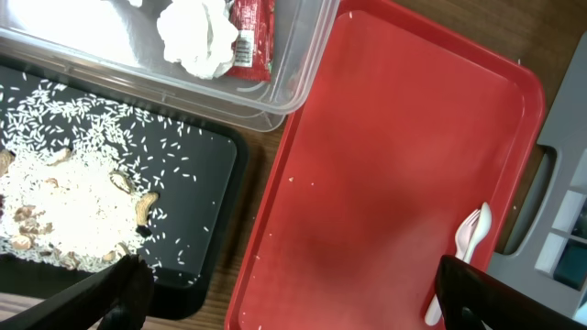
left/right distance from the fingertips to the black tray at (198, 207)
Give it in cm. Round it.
10cm to the left to line up with the black tray at (198, 207).
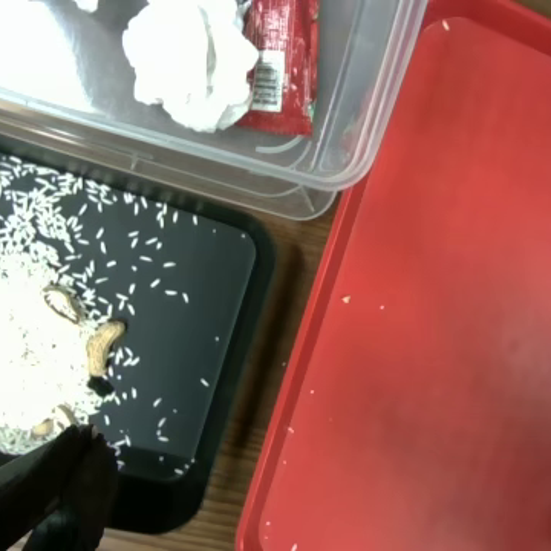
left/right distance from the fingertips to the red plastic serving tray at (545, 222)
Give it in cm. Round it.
13cm to the right to line up with the red plastic serving tray at (545, 222).
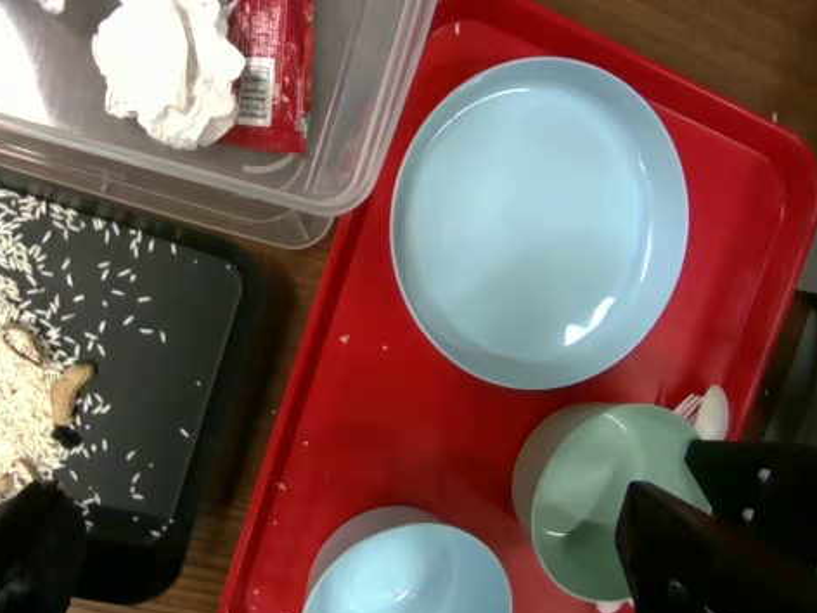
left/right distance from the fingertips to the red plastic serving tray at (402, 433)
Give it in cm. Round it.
3cm to the right to line up with the red plastic serving tray at (402, 433).
